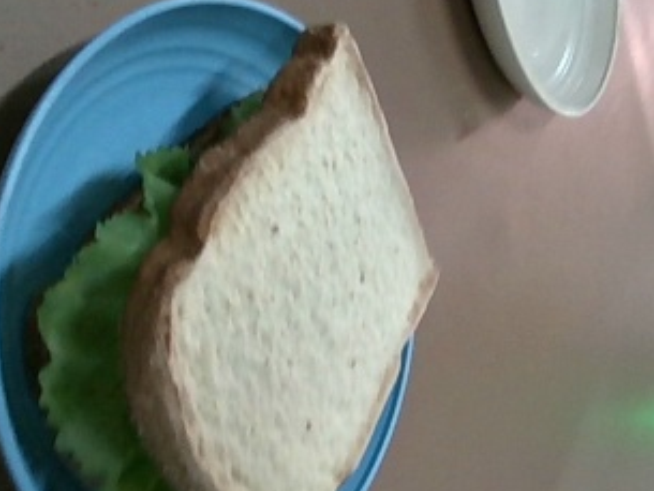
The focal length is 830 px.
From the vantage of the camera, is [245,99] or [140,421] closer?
[140,421]

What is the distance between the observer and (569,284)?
57.2 cm

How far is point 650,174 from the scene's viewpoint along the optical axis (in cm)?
72.6

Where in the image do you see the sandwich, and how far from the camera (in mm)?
[288, 294], 238 mm

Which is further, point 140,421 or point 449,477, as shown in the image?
point 449,477

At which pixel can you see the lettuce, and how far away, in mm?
(82, 361), 220 mm

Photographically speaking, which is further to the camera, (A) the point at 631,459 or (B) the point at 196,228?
(A) the point at 631,459

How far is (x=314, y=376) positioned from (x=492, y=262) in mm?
252

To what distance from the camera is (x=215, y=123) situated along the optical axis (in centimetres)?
28.4

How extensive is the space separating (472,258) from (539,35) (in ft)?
0.518

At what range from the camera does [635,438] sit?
681mm

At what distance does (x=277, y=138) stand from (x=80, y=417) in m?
0.094

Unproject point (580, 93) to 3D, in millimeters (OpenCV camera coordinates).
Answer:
(162, -98, 544)

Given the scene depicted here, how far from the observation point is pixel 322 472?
249mm

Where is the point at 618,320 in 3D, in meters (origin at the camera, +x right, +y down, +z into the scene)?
(0.222, 0.057, 0.652)

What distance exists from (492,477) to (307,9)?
0.926 ft

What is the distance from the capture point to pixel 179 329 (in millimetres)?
204

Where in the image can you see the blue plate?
(37, 206)

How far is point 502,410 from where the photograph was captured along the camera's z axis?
488 millimetres

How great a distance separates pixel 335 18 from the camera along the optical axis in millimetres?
362
